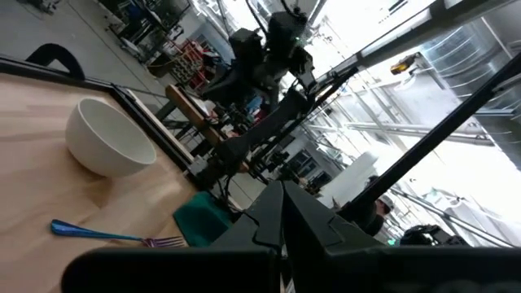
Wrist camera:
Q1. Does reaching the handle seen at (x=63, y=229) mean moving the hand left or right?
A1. left

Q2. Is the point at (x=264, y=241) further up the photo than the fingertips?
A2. no

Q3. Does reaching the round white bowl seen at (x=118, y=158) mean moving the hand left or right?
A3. left

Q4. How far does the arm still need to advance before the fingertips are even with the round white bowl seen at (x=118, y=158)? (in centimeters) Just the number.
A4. 27.4

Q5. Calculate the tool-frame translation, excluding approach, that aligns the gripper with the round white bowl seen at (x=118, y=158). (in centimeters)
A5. left: 23.1, then down: 9.5

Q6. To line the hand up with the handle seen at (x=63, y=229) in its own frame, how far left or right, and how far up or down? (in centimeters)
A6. left: 24.6, then down: 14.0

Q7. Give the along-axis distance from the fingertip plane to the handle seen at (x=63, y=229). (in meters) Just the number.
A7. 0.161

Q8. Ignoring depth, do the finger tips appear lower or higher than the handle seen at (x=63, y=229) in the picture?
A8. higher

